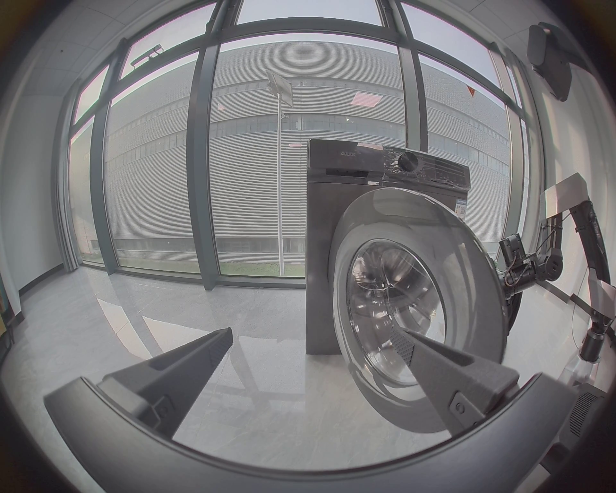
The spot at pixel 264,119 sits 921 mm from the camera.
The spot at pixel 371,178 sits 431 mm from the camera.
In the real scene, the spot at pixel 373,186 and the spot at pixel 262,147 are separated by 875 mm, point to point.
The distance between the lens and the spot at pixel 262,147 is 984 mm.
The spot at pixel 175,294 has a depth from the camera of 1050 mm.
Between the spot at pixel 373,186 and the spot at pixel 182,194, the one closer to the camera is the spot at pixel 373,186.
